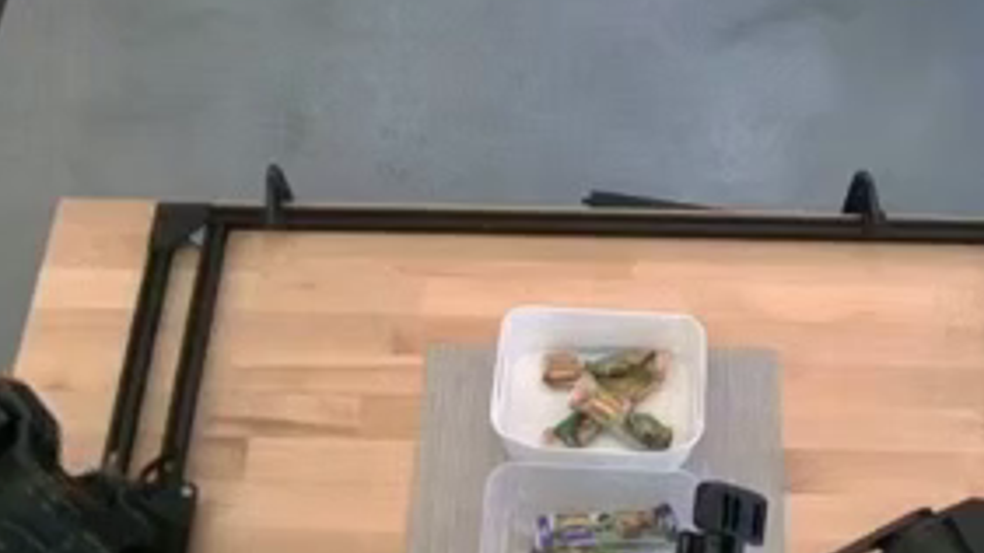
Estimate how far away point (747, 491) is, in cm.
71.9
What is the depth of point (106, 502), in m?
0.899
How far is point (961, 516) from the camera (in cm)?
58.6
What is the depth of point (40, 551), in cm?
63.1
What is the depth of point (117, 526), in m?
0.902
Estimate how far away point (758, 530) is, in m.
0.723
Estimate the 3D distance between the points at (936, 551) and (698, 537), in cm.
17.5
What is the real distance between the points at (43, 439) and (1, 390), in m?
0.043
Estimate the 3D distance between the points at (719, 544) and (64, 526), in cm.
39.1
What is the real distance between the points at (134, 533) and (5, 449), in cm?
26.5
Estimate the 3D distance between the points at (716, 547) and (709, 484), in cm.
4.1
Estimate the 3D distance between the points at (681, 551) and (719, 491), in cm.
4.7
